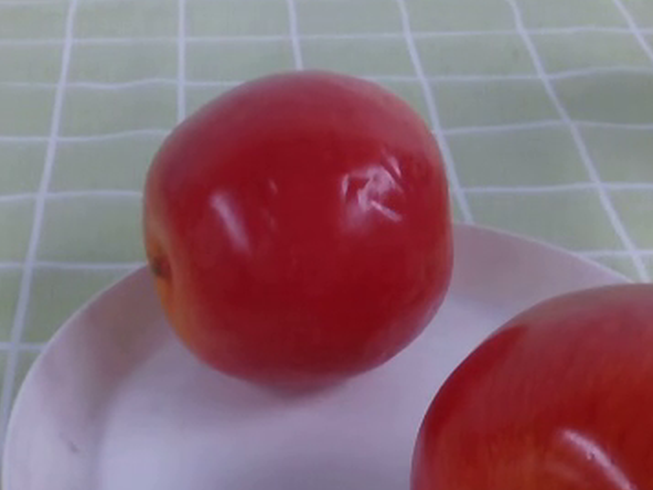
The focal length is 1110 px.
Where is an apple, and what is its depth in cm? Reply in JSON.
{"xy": [299, 209], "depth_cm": 24.5}
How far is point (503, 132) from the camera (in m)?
0.410
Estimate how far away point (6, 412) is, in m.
0.306
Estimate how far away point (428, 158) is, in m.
0.259
